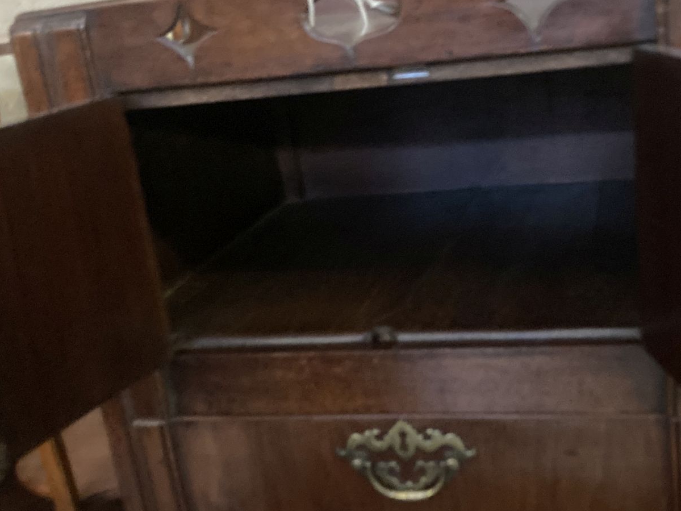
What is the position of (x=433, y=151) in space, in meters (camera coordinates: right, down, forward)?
(0.13, -0.14, 1.13)

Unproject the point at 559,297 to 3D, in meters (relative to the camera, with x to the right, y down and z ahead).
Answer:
(0.20, 0.04, 0.74)

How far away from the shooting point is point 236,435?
0.79 m

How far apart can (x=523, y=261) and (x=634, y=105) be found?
0.89 feet

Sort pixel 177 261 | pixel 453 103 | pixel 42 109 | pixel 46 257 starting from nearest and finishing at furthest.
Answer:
pixel 46 257 < pixel 42 109 < pixel 177 261 < pixel 453 103

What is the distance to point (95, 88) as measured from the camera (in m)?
0.74

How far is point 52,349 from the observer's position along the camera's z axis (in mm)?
657

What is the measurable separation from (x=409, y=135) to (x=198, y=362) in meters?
0.49

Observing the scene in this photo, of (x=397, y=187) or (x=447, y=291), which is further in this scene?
(x=397, y=187)

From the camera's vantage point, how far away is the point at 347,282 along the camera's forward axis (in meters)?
0.85

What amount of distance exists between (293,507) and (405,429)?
14cm

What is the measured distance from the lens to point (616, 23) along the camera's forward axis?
1.95ft

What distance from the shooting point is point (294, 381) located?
0.75 meters

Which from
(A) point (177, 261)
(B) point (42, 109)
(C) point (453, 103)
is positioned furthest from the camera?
(C) point (453, 103)

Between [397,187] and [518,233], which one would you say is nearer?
[518,233]

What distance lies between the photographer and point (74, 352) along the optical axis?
68 cm

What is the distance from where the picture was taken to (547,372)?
680 millimetres

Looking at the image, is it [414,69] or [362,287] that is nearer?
[414,69]

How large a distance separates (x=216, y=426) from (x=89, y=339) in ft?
0.53

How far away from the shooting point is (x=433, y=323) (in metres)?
0.73

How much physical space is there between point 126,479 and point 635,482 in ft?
1.56

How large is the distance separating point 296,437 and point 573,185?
528 mm

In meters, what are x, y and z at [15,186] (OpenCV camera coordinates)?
(-0.23, -0.05, 0.62)
